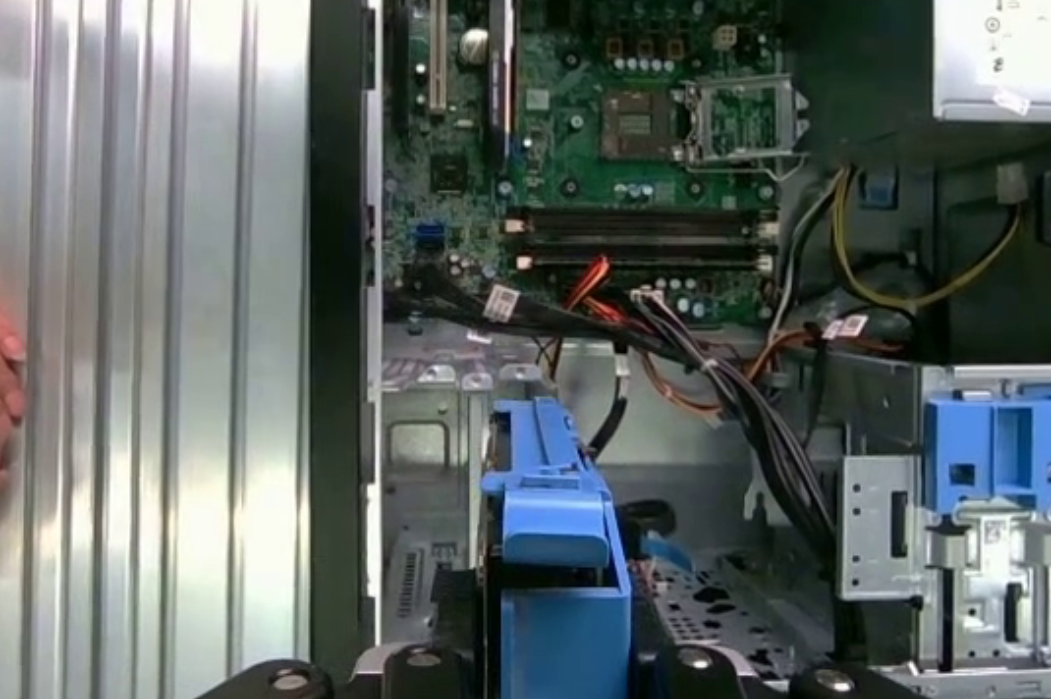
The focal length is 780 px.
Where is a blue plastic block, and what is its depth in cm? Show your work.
Position in the image: (1040, 446)
Edges: (1020, 396), (1024, 506)
Apparent size = √((1024 - 1020)² + (506 - 396)²) = 110 px
Physical size ≈ 4.8 cm
Depth = focal length × physical size / apparent size = 780 × 4.8 / 110 = 34.0 cm
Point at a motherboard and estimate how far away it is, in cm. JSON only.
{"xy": [590, 97], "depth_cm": 45.7}
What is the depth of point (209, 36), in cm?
45.8
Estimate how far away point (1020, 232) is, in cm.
40.6
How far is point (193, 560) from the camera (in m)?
0.460
